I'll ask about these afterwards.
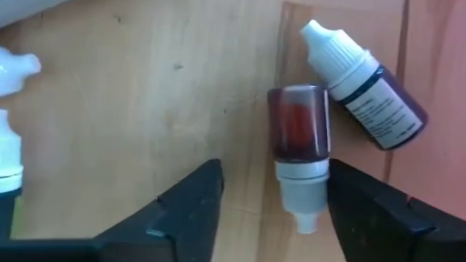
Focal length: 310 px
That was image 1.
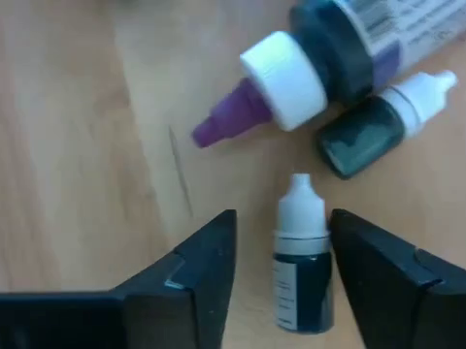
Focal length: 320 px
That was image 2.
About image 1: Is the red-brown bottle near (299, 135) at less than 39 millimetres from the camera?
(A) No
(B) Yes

(A)

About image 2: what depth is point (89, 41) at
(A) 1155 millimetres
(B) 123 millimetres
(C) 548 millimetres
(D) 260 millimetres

(B)

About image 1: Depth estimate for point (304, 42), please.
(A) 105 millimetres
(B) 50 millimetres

(A)

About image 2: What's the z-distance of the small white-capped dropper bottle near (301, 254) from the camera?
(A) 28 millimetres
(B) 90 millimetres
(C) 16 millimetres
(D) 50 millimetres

(B)

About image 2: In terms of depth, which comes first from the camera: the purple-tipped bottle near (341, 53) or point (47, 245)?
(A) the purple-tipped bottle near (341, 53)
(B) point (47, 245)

(A)

